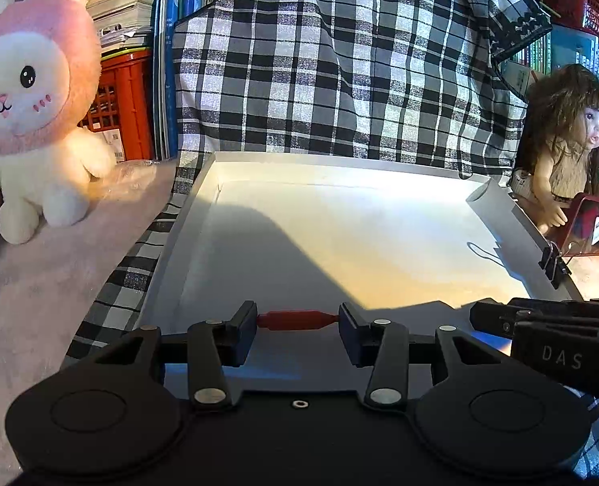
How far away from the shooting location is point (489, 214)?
274 millimetres

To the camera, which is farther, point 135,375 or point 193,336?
point 193,336

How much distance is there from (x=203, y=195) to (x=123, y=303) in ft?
0.35

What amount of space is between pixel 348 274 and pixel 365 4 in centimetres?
26.7

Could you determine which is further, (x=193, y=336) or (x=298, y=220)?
(x=298, y=220)

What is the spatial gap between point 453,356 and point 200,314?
0.14 meters

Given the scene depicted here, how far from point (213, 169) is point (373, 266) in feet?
0.53

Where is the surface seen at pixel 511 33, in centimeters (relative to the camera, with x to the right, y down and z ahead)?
(22.6, -22.1, 19.7)

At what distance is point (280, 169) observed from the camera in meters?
0.27

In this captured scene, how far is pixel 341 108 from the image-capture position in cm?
25.9

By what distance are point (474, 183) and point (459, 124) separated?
0.07 meters

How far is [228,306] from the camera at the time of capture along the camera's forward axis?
0.18 m

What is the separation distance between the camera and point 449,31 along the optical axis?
24.0 centimetres

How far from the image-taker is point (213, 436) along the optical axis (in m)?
0.05

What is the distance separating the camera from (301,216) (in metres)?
0.25

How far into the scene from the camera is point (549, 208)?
0.26 metres

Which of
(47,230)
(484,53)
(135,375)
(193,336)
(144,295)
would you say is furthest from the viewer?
(484,53)

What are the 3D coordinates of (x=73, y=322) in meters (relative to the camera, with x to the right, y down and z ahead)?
(-0.151, 0.054, 0.154)

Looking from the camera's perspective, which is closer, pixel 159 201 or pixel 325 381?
pixel 325 381

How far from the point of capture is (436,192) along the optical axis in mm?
290

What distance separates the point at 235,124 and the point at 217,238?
0.11 meters

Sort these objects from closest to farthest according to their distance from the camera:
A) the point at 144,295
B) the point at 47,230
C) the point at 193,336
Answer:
the point at 193,336 → the point at 144,295 → the point at 47,230

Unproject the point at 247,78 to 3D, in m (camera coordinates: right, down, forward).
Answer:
(-0.048, -0.153, 0.247)
